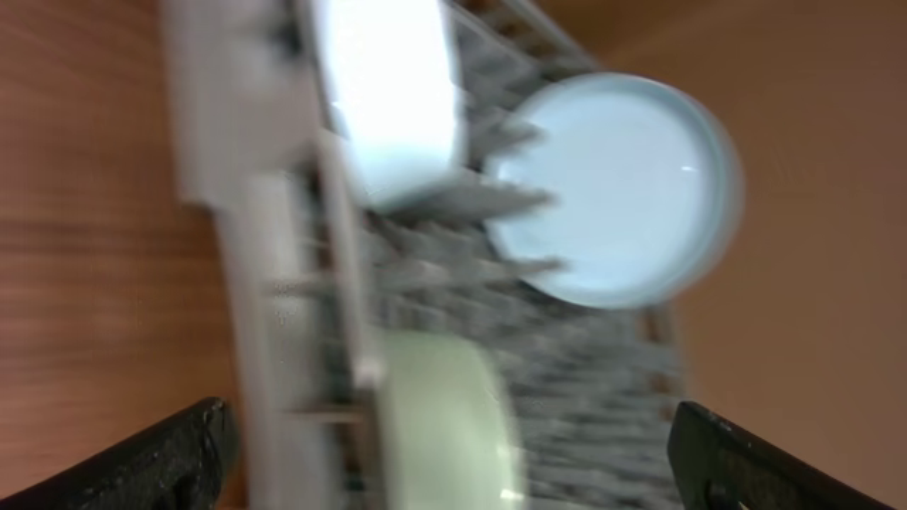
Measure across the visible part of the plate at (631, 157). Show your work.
Physical span: about 18.9 cm
Edge pixels: (613, 74), (613, 306)
Apparent span = 306 - 74 = 232 px
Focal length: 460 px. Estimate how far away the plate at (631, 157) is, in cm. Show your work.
Depth = focal length * physical span / apparent span = 460 * 18.9 / 232 = 37.5 cm
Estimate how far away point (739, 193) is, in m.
0.51
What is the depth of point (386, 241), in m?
0.31
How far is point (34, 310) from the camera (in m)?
0.17
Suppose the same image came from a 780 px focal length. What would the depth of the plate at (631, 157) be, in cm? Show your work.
Depth = focal length * physical span / apparent span = 780 * 18.9 / 232 = 63.5 cm
